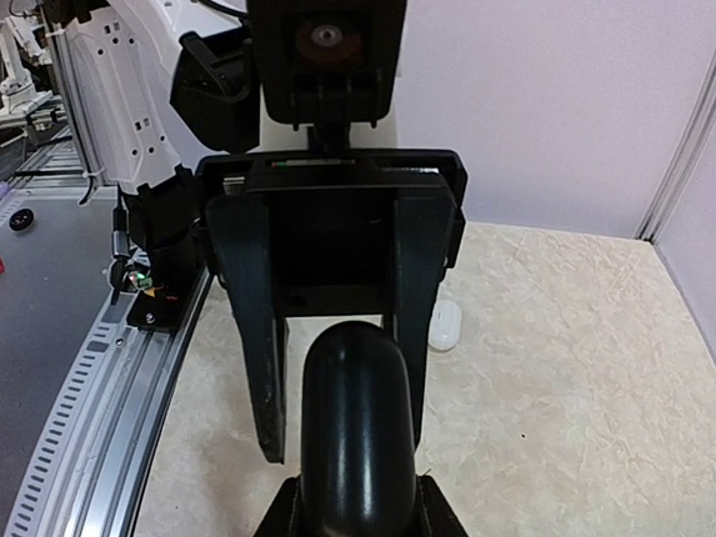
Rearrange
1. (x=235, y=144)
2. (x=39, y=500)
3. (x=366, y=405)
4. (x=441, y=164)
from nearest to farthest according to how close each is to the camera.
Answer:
(x=366, y=405)
(x=441, y=164)
(x=235, y=144)
(x=39, y=500)

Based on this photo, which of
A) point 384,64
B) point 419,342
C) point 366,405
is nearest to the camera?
point 366,405

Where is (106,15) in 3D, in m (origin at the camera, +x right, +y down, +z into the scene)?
(-0.230, -0.235, 0.298)

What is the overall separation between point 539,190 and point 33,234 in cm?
85.3

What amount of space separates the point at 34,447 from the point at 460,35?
2.324 feet

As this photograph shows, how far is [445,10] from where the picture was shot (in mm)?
478

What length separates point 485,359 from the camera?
0.456 metres

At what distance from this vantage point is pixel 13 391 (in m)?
0.369

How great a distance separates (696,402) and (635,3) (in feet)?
1.779

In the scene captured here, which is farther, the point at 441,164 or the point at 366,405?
the point at 441,164

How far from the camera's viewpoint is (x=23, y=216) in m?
0.578

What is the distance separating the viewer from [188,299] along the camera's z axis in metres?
0.486

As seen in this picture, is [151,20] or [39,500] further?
[39,500]

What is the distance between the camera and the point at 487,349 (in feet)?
1.529

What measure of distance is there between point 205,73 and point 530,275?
0.486 metres

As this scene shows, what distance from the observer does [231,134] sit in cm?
23.1

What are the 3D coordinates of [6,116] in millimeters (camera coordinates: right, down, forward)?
(-1022, -450, 896)

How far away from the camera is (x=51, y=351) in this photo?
41.7 cm

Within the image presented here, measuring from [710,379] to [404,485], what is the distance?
60.8cm

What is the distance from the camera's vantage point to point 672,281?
574mm

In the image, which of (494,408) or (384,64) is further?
(494,408)

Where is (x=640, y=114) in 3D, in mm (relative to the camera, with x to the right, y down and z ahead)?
(445, -245, 542)

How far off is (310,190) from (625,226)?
0.760 meters
